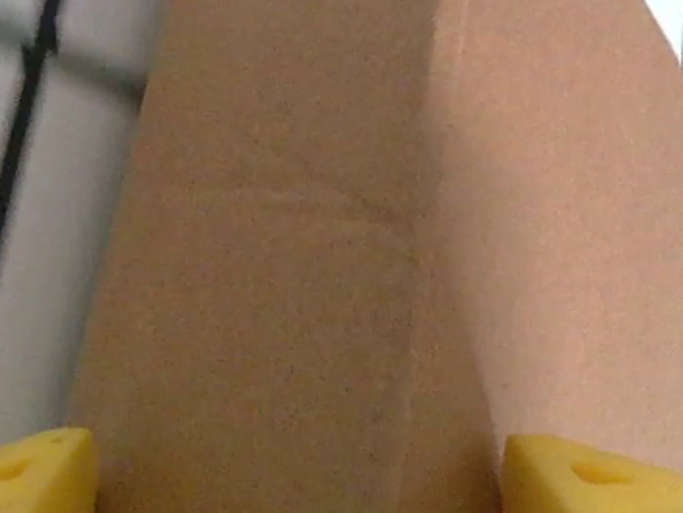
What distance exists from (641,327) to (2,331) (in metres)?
0.111

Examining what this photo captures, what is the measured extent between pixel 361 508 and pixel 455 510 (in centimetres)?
1.6

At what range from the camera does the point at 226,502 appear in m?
0.084

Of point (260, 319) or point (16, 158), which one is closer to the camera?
point (260, 319)

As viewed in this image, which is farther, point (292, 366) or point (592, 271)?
point (592, 271)

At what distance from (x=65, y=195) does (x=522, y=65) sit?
2.73 inches

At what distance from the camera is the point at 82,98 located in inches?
4.56

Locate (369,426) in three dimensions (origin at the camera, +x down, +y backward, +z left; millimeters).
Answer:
(17, -77, -3)

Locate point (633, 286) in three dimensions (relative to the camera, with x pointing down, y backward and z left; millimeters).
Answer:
(5, -143, -53)

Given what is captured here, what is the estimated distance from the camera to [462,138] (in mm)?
88

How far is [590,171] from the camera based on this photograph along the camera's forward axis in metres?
0.124

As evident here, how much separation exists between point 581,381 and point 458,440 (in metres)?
0.041

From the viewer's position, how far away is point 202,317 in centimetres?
9.3

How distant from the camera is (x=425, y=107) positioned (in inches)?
3.22

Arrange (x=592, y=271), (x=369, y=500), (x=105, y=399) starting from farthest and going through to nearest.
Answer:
(x=592, y=271) → (x=105, y=399) → (x=369, y=500)

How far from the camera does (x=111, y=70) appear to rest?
12.0cm

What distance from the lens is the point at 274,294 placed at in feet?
0.286

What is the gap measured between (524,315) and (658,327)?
6.7 cm

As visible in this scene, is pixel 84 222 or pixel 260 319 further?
pixel 84 222

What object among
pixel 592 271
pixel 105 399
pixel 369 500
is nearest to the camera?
pixel 369 500

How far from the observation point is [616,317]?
0.135 m

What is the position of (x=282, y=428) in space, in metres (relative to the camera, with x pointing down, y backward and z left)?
(0.018, -0.083, 0.006)
